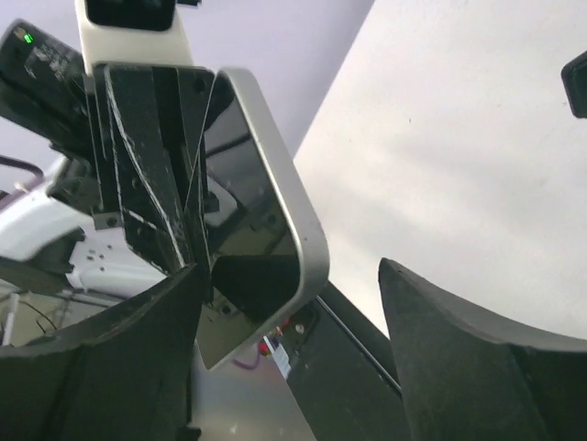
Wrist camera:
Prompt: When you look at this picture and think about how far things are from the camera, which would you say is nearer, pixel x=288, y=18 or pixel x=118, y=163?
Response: pixel x=118, y=163

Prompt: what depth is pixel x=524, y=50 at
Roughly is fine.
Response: approximately 42 cm

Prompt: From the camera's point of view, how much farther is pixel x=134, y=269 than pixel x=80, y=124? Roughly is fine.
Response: approximately 24 cm

